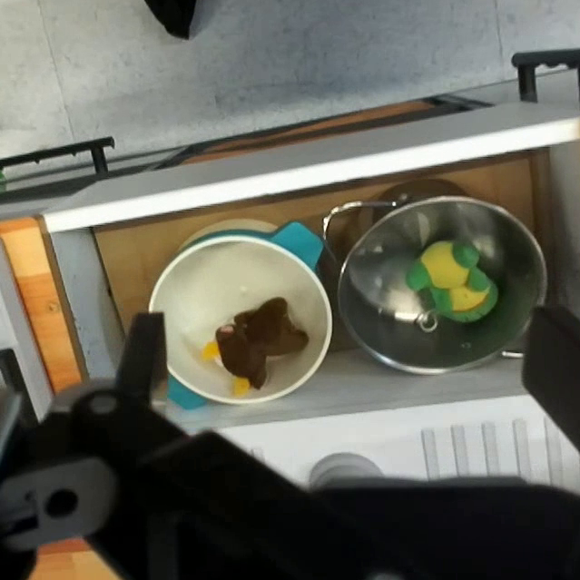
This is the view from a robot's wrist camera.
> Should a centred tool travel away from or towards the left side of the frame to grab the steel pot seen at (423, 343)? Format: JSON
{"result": "away from"}
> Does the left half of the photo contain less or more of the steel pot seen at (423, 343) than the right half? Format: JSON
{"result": "less"}
